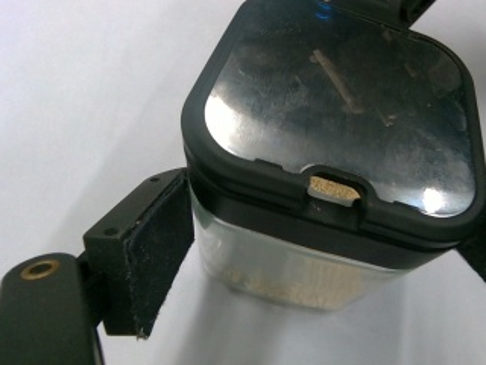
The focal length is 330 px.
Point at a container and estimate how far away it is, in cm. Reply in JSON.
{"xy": [331, 133], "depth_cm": 8.4}
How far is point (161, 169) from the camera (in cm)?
16.1
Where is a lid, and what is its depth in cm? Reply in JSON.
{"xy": [336, 93], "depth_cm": 9.2}
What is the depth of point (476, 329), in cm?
15.1
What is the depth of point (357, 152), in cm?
8.2
